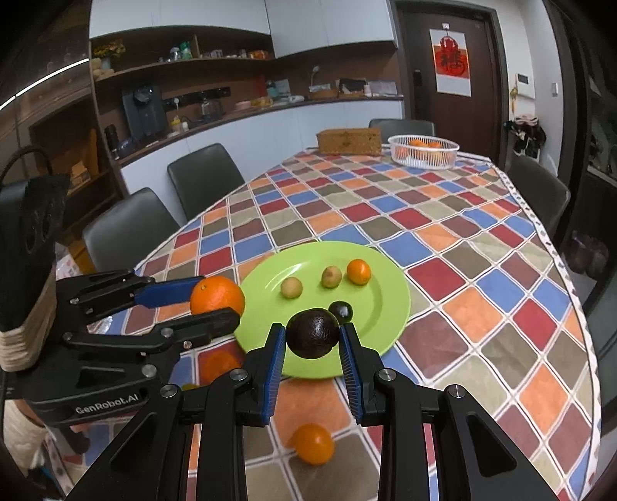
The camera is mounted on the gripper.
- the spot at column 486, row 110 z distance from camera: 1.359 m
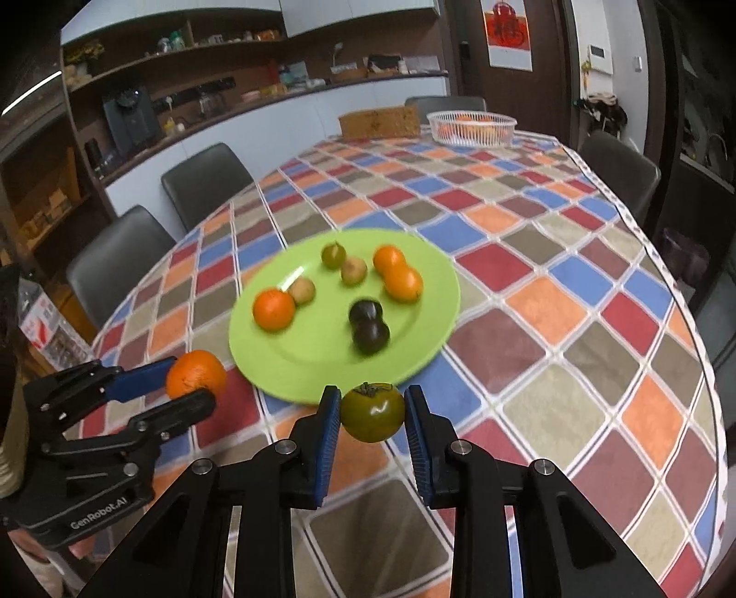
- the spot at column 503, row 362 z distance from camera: 0.202 m
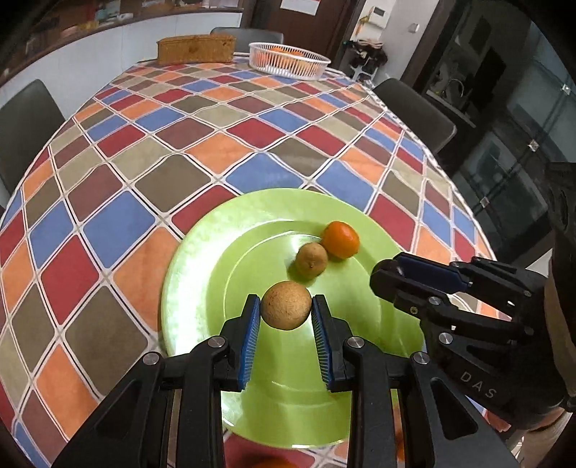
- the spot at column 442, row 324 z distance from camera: 0.080 m
